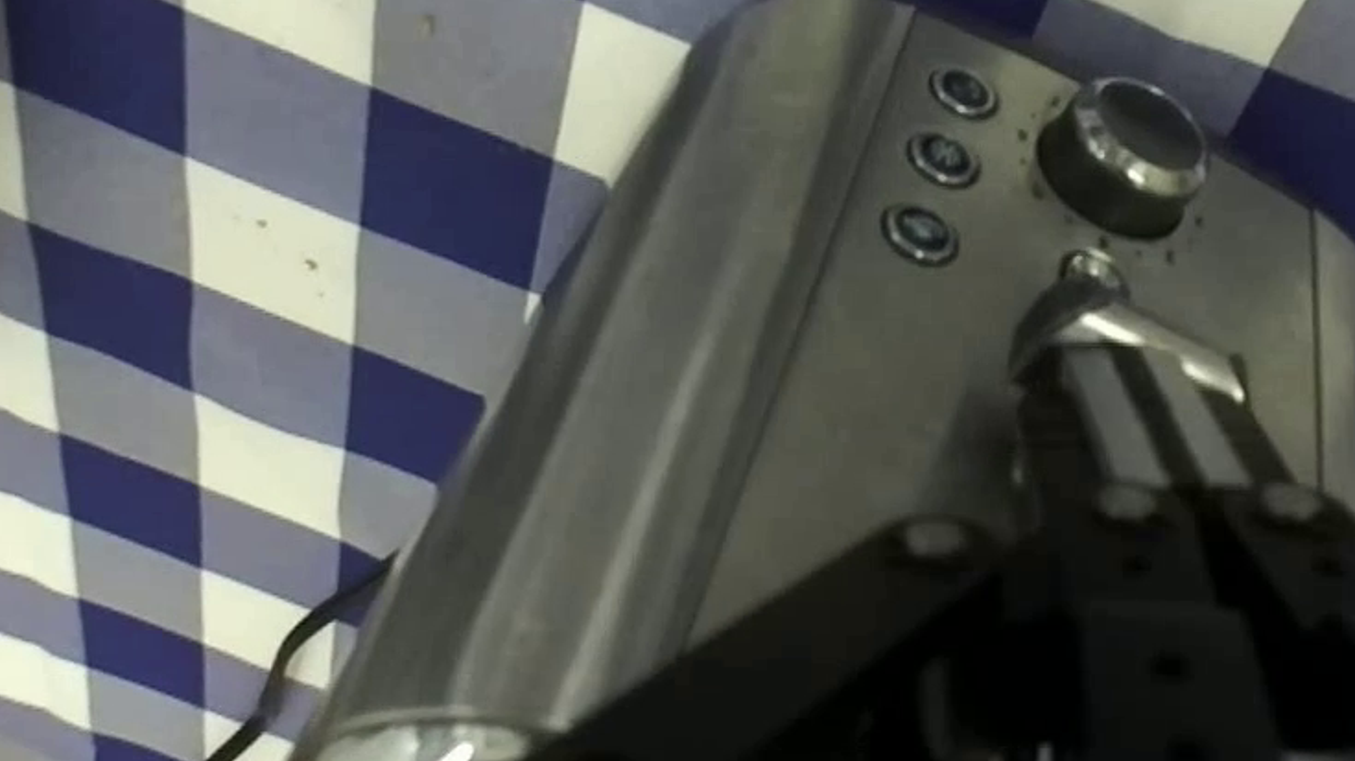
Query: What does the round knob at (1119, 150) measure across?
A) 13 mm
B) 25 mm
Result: B
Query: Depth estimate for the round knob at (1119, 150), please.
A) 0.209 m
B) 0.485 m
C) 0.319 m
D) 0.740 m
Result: A
